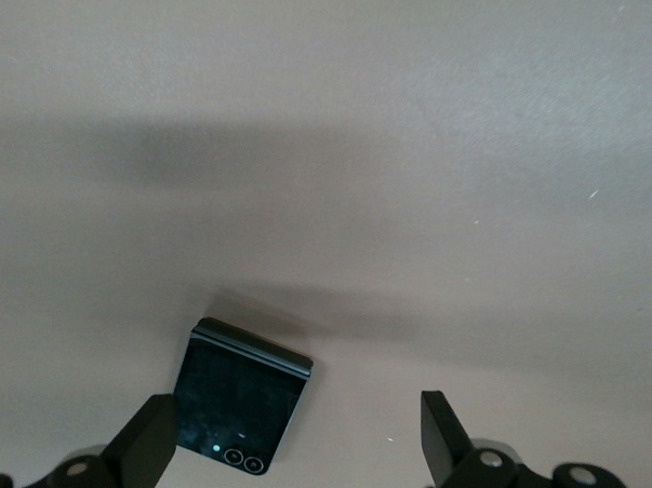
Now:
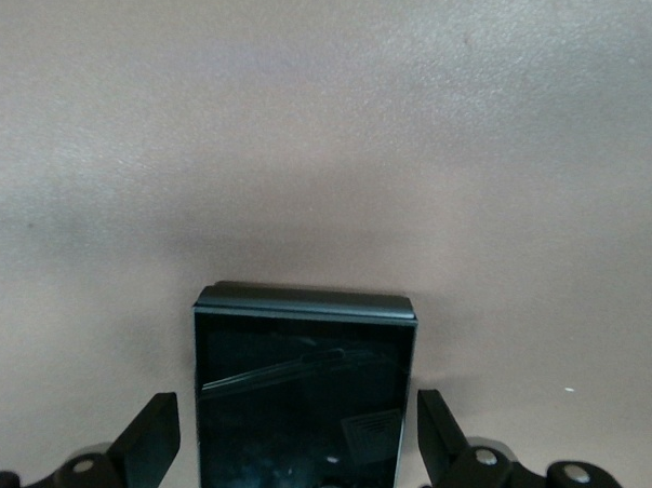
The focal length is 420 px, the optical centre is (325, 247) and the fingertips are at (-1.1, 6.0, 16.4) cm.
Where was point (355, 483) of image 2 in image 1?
[250, 452]
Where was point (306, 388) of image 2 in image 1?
[239, 392]
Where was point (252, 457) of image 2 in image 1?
[197, 419]
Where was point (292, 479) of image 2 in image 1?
[216, 439]
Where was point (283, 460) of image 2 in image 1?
[214, 427]
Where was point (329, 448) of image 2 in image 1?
[241, 428]
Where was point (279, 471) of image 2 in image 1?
[210, 432]
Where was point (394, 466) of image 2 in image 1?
[274, 450]
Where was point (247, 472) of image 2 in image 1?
[191, 427]
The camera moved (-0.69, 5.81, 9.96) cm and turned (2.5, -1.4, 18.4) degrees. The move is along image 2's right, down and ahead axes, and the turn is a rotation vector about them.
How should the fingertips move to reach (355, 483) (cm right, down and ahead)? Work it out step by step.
Same point in image 1: (250, 452)
Lens distortion: small
Corrected for the turn = (250, 452) rotated by (-2.5, 1.4, -18.4) degrees = (332, 486)
Parallax in x = 332 - 355 = -23 px
Pixels from centre = 332 - 325 = 7 px
Depth = (focal length × move right - pixels from centre × move ahead) / parallax = (420 × (-0.69) - 7 × 9.96) / (-23) = (-289.8 - 69.72) / (-23) = -359.52 / (-23) = 15.6 cm
Right of the camera = (x - centre x) × depth / focal length = (355 - 325) × 15.6 / 420 = 1.1 cm
Down from the camera = (y - centre y) × depth / focal length = (483 - 247) × 15.6 / 420 = 8.8 cm
Offset = (right, down, depth) - fingertips = (1.1, 8.8, 15.6) - (-1.1, 6.0, 16.4) = (2.2, 2.8, -0.8) cm
Between the fingers? no
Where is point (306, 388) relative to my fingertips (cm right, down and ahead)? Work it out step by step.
Same point in image 1: (239, 392)
Lens distortion: small
Corrected for the turn = (239, 392) rotated by (-2.5, 1.4, -18.4) degrees = (302, 431)
Parallax in y = 431 - 388 = 43 px
Pixels from centre = 431 - 247 = 184 px
Depth = (focal length × move down - pixels from centre × move ahead) / parallax = (420 × 5.81 - 184 × 9.96) / 43 = (2440.2 - 1832.64) / 43 = 607.56 / 43 = 14.1 cm
Right of the camera = (x - centre x) × depth / focal length = (306 - 325) × 14.1 / 420 = -0.6 cm
Down from the camera = (y - centre y) × depth / focal length = (388 - 247) × 14.1 / 420 = 4.7 cm
Offset = (right, down, depth) - fingertips = (-0.6, 4.7, 14.1) - (-1.1, 6.0, 16.4) = (0.5, -1.3, -2.3) cm
Between the fingers? maybe
